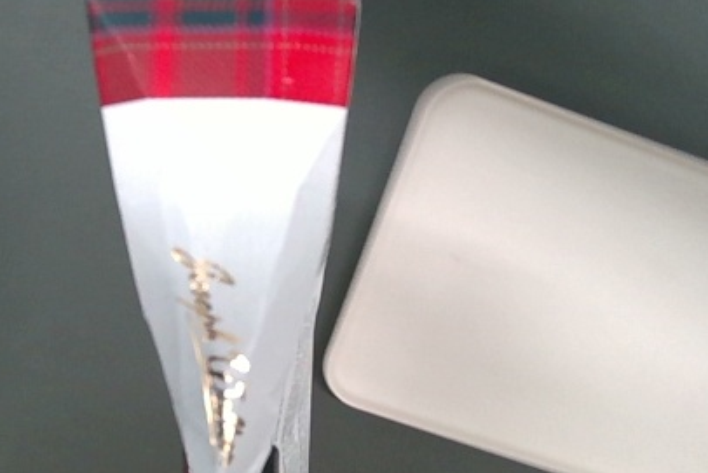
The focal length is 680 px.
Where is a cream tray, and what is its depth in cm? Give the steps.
Pixel: (592, 294)
Endpoints: (540, 468), (657, 144)
Size in the image = √((657 − 540)² + (468 − 144)²) = 344 px
Actual size ≈ 27.0 cm
Distance from the camera = focal length × actual size ÷ size in the image = 680 × 27.0 ÷ 344 = 53.4 cm
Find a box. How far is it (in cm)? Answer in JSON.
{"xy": [227, 234], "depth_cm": 11.6}
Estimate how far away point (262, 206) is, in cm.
11.6
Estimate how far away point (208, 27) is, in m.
0.116
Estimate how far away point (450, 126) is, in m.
0.498
